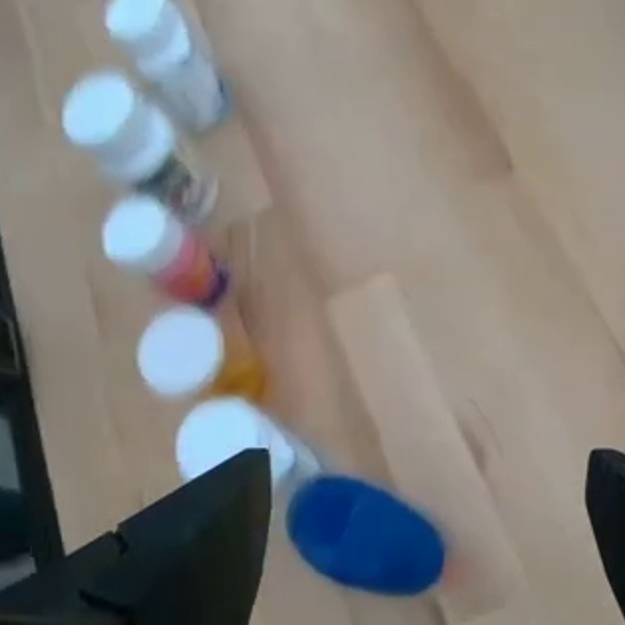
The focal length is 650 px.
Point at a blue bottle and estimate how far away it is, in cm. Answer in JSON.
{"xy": [365, 538], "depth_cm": 24.8}
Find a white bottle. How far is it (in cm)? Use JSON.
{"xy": [166, 58], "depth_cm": 38.7}
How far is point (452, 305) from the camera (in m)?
0.361
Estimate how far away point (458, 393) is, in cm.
34.6
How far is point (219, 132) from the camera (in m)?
0.440
